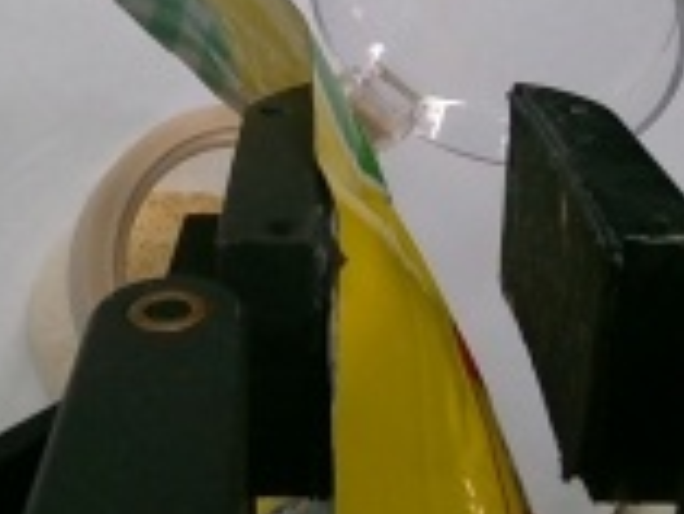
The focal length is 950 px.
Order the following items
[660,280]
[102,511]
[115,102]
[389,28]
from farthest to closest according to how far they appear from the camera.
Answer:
[115,102] → [389,28] → [660,280] → [102,511]

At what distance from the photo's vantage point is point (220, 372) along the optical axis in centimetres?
6.9

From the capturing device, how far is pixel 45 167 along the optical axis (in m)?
0.29

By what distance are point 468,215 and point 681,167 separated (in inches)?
4.31

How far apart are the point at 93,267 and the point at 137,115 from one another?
0.387ft

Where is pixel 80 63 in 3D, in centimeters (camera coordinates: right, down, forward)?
(-8.6, -6.4, 30.4)

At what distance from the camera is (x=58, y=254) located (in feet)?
0.95

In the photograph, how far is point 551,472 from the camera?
349 mm

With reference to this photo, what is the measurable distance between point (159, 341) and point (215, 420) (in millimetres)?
11

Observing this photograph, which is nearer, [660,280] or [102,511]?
[102,511]

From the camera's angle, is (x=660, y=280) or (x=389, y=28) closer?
(x=660, y=280)

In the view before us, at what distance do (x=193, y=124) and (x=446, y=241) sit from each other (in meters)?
0.15

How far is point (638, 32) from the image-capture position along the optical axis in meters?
0.18

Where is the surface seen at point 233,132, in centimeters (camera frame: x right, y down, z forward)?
(-2.5, -2.9, 22.0)

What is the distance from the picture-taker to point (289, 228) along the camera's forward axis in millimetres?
84

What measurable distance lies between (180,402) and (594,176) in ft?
0.15

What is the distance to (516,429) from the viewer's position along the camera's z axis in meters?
0.35

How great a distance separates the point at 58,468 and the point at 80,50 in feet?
0.88

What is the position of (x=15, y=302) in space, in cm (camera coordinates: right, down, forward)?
(-9.7, 1.3, 28.2)

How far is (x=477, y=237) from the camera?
1.164ft

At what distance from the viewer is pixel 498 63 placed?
0.676ft

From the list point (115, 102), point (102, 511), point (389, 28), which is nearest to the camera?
point (102, 511)
